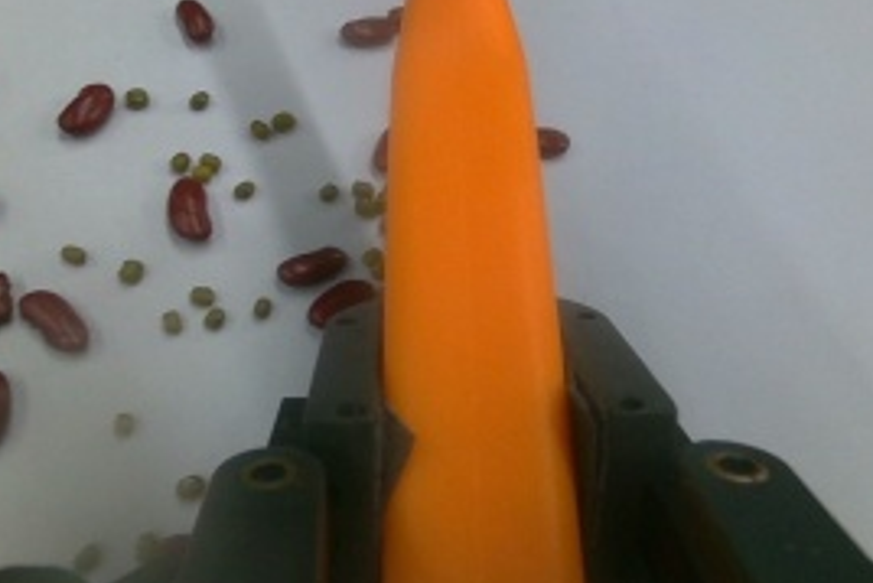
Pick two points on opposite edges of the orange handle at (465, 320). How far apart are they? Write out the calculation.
True span ≈ 2.1 cm
Endpoints: (384, 325), (553, 315)
Apparent span = √((553 − 384)² + (325 − 315)²) = 169 px
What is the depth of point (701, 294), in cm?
17.7
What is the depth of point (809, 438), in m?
0.163
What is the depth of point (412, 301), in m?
0.087
